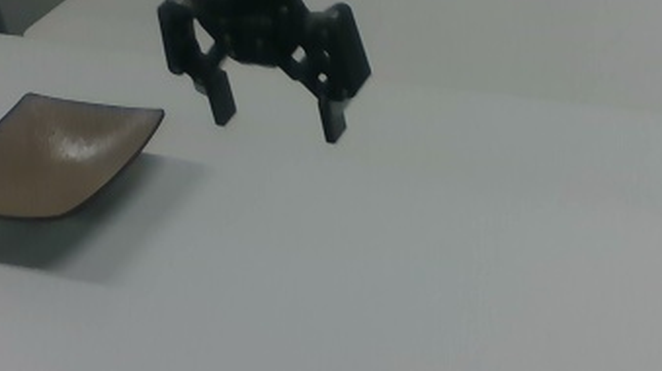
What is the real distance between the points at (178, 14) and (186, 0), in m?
0.011
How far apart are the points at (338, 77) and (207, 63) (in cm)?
10.1
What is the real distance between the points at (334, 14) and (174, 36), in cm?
12.8
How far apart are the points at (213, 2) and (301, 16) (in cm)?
6.1
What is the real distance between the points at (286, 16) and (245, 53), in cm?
5.2
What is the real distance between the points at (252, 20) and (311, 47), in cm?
4.8
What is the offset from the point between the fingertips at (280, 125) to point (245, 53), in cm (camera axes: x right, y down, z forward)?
-2.3, -5.0, -4.6
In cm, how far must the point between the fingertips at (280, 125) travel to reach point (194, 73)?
7.3
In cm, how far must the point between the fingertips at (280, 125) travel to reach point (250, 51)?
7.3
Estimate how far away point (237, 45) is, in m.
0.816
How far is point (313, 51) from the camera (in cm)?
81.0
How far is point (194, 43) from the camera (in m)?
0.863
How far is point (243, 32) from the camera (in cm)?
80.6
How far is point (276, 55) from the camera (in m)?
0.797
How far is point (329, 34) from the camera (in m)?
0.770
